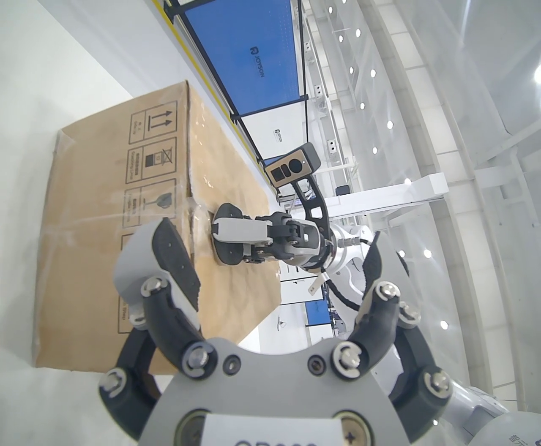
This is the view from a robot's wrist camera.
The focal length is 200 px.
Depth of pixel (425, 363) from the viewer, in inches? The depth is 2.5in.
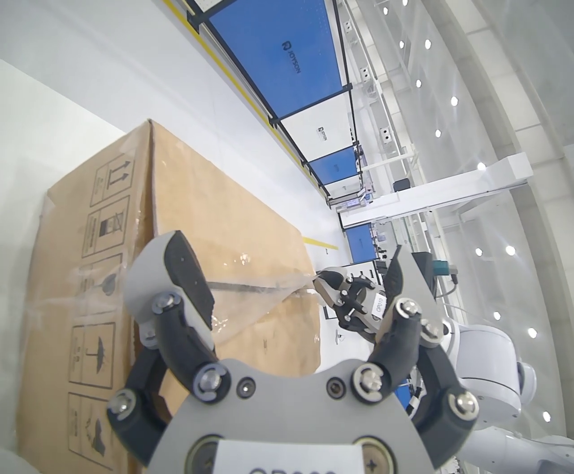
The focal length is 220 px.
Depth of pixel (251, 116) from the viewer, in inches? The depth is 90.9in.
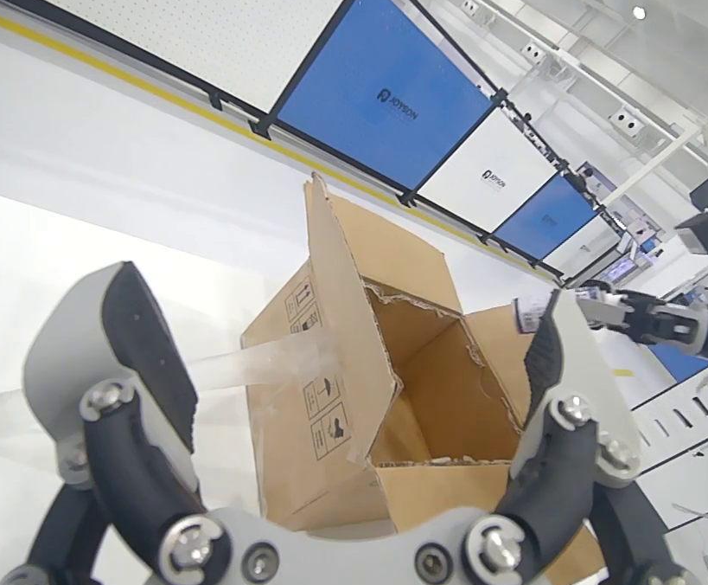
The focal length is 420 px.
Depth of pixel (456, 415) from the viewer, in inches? The depth is 22.8in.
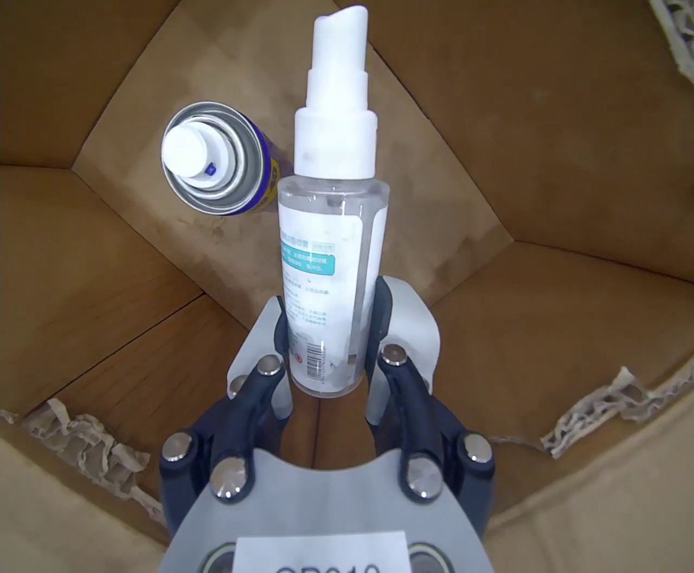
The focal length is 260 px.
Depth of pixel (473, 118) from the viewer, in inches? The depth is 5.1in.
